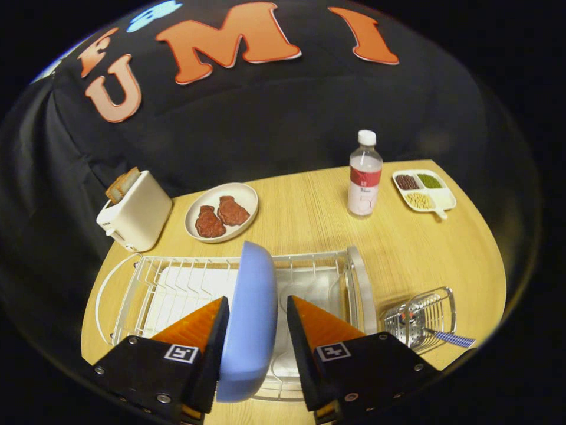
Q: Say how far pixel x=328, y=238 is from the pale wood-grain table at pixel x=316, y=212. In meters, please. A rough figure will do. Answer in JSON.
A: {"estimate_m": 0.08}
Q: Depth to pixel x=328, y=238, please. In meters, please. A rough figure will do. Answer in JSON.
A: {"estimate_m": 0.36}
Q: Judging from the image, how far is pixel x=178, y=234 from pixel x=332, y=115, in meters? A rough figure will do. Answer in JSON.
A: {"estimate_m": 0.55}
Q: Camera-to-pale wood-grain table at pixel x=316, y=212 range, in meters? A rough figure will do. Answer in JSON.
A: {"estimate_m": 0.41}
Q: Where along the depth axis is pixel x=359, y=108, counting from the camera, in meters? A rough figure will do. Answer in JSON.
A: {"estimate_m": 0.44}
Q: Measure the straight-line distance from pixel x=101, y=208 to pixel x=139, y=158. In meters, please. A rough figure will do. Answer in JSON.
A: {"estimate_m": 0.35}
